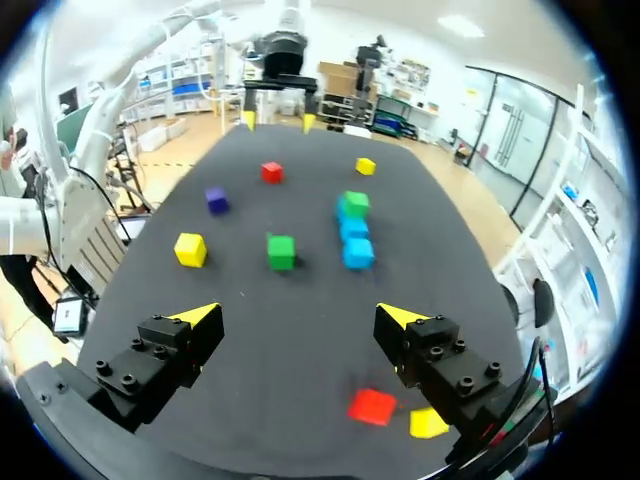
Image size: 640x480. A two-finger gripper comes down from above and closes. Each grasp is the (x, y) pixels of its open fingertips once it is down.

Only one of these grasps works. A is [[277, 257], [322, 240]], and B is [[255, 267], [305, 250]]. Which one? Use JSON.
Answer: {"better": "B", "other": "finger_hits_object"}

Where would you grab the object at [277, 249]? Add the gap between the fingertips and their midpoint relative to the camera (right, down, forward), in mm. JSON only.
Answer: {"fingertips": [[261, 257], [300, 257]], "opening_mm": 51, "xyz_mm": [-33, 32, 275]}

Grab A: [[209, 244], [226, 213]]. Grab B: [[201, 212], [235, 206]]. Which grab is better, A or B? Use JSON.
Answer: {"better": "B", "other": "misses"}

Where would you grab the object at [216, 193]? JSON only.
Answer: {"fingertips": [[203, 209], [230, 202]]}

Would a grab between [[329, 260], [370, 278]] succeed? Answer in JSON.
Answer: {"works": false, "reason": "slips"}

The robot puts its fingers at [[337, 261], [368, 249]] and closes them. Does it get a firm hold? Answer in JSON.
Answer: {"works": true}

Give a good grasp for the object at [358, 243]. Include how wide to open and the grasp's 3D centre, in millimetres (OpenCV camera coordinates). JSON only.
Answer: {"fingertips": [[336, 247], [375, 265]], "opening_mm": 61, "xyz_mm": [70, 33, 290]}

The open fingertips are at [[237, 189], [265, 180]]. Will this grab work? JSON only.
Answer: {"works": false, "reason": "finger_hits_object"}

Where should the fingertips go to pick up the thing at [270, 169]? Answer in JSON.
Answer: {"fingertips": [[261, 180], [282, 173]]}

